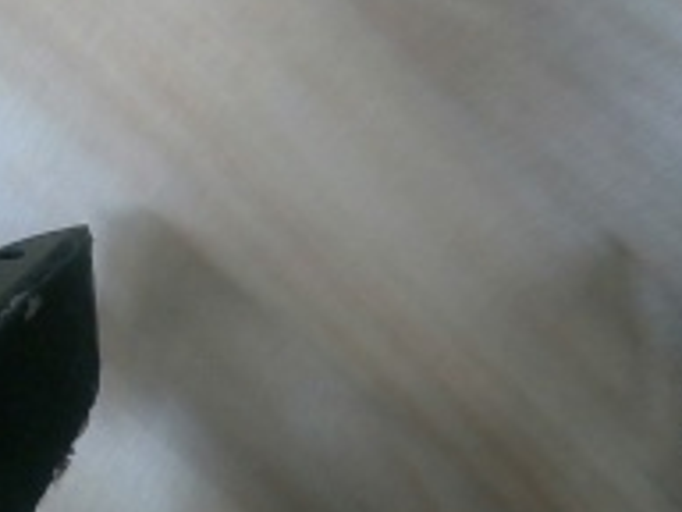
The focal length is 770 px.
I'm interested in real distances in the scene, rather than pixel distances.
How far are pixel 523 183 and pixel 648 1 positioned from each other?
0.102 ft

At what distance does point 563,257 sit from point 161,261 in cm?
5.7

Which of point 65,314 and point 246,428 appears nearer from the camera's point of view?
point 65,314

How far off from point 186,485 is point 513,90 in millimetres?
73

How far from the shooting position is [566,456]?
113 millimetres

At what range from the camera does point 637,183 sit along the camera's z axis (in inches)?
4.38

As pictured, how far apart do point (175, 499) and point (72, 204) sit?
0.146 feet

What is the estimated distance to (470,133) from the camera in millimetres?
110

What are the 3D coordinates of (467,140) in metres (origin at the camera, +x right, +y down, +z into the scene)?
(0.018, -0.016, 0.110)

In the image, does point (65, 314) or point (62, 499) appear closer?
point (65, 314)

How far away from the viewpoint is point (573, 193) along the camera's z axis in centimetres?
11.1

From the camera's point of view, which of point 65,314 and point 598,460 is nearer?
point 65,314

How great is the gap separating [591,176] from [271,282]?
1.89 inches

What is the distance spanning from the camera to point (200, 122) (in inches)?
4.24

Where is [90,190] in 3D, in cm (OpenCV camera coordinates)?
(-3.5, -0.9, 10.7)

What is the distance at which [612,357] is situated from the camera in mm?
113

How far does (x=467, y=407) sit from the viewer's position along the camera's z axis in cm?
11.2

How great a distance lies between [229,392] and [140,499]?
0.020 meters

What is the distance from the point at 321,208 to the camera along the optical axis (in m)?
0.109

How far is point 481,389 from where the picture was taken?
4.41 inches

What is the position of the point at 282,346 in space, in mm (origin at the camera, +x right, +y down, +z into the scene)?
(-8, 13, 110)
